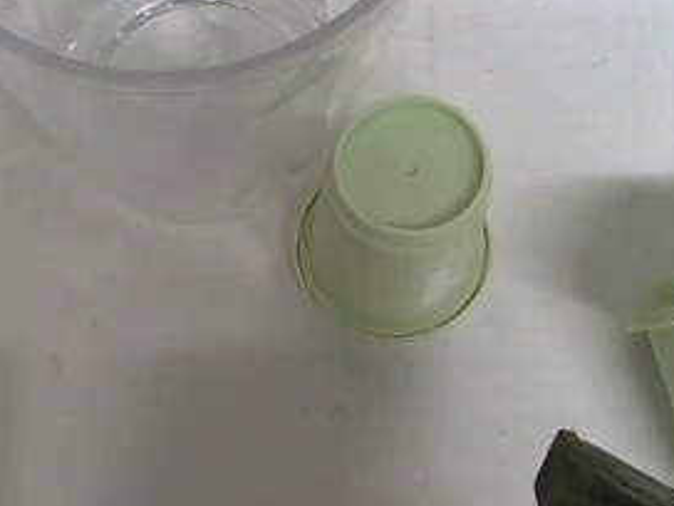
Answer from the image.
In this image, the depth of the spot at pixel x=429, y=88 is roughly 20.1 cm.
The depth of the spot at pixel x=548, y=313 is 18.7 cm.
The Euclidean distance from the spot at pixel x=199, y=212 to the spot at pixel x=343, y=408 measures 4.6 cm.
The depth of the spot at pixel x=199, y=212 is 18.4 cm.
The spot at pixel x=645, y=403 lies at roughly 18.1 cm from the camera.
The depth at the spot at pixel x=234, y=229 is 18.9 cm.
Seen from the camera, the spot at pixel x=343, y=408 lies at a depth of 17.8 cm.
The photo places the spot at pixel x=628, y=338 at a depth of 18.6 cm.
